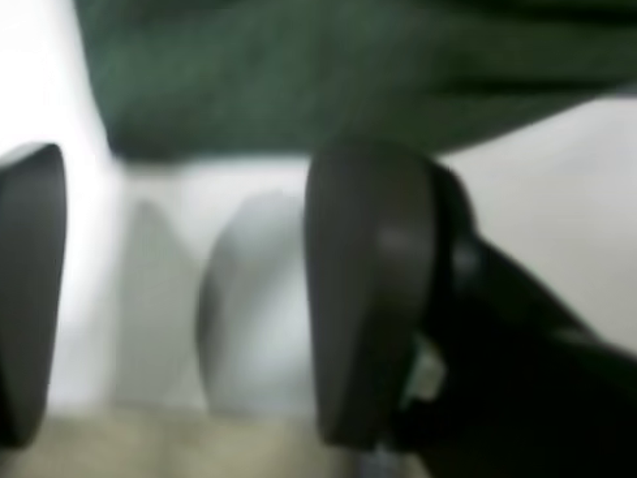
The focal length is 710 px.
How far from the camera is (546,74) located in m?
0.153

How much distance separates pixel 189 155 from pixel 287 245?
0.093 feet

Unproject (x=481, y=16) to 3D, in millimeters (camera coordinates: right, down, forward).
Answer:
(32, -45, 150)

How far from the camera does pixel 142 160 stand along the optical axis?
0.147 meters

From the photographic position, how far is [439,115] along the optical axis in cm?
15.1

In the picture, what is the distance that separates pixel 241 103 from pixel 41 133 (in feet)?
0.141

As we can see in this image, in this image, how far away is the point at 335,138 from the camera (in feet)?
0.495

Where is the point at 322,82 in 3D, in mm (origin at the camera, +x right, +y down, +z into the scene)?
(0, -33, 149)

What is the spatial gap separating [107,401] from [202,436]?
0.023m

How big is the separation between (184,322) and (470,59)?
0.081 m

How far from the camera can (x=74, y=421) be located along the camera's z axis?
0.153 metres

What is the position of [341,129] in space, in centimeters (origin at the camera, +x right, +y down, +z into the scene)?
(0.4, -2.3, 15.1)

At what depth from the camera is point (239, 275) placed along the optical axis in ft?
0.501

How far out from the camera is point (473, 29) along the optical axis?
15.0 centimetres

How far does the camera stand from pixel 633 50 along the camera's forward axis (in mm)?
154

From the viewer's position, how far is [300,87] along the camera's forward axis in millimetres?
149

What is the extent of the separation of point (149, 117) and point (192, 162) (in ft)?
0.043

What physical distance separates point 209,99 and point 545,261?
3.10 inches
